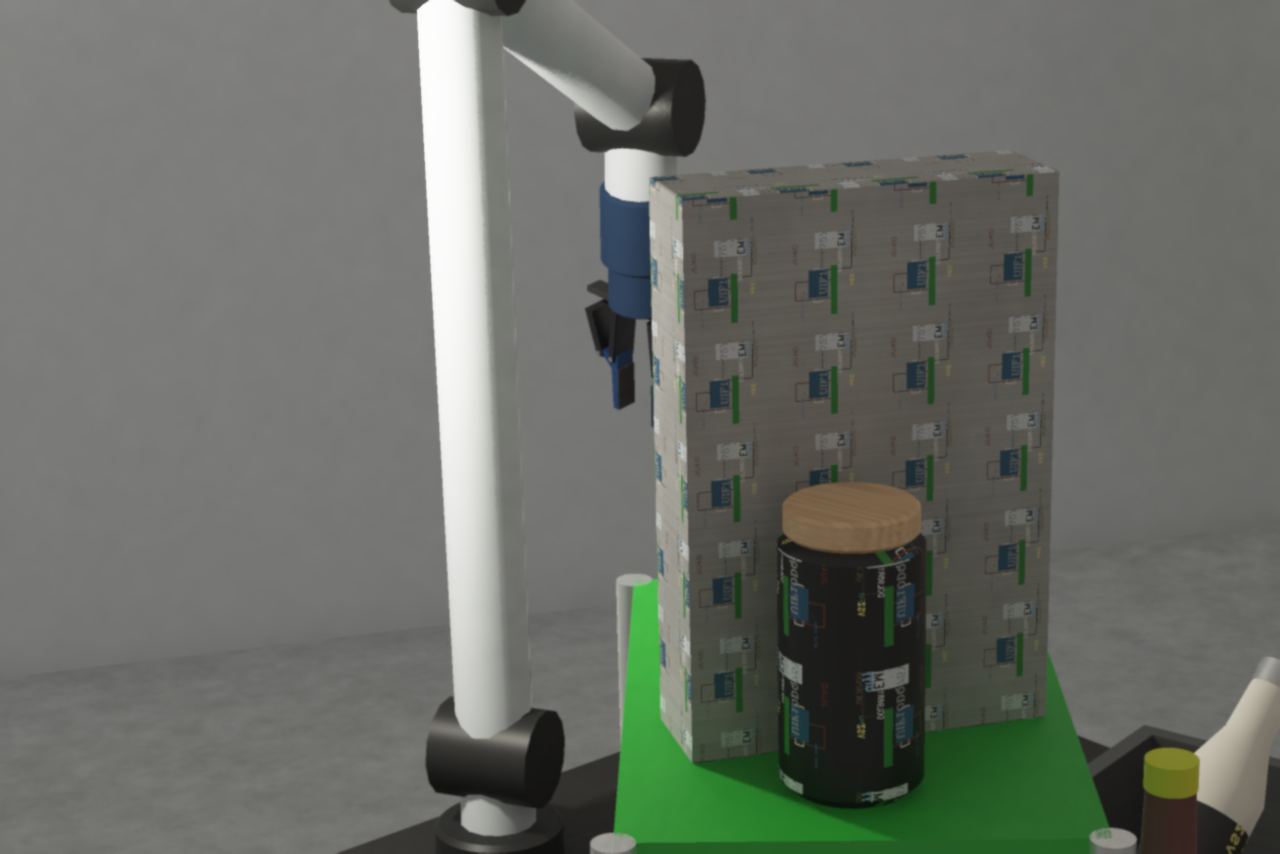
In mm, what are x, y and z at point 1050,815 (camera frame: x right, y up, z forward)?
(195, -184, 1207)

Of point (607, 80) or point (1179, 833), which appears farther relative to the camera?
point (607, 80)

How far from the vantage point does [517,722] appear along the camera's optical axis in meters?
1.917

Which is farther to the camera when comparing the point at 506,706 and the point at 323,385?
the point at 323,385

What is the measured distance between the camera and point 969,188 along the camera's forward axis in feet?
4.027

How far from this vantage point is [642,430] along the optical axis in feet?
14.193

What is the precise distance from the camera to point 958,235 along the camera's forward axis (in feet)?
4.044

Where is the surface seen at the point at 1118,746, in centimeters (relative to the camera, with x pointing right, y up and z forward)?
(35.0, -23.4, 186.3)

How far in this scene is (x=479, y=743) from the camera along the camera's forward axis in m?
1.915

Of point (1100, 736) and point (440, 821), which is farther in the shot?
point (1100, 736)

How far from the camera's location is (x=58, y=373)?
4.029 metres

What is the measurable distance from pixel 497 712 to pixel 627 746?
2.045 feet

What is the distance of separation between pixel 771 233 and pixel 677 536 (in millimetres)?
161

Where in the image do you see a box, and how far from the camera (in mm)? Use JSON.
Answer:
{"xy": [853, 383], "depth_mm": 1239}

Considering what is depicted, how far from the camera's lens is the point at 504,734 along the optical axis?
1.911 meters

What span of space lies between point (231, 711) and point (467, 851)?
2125mm

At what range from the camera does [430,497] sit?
425.5cm

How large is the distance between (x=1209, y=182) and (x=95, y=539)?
6.623 ft
